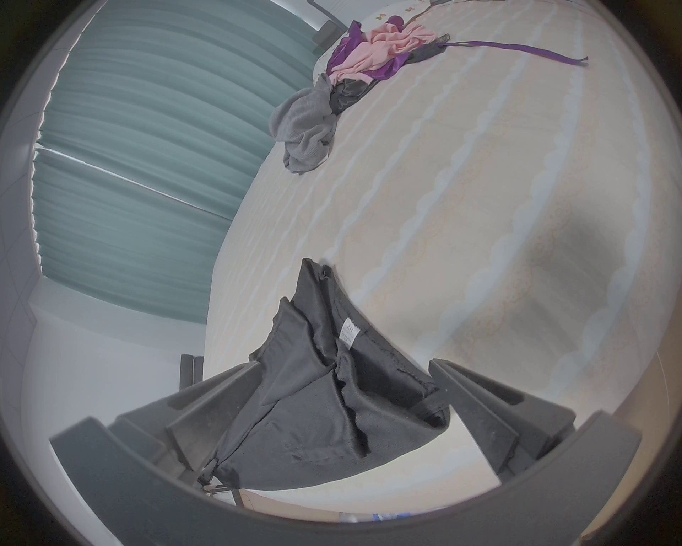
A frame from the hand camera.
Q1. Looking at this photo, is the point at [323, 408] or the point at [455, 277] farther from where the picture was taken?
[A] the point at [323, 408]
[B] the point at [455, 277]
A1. [A] the point at [323, 408]

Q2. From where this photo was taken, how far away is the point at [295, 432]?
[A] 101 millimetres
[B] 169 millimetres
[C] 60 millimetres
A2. [B] 169 millimetres

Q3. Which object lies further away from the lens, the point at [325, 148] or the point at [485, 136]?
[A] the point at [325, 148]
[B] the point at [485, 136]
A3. [A] the point at [325, 148]

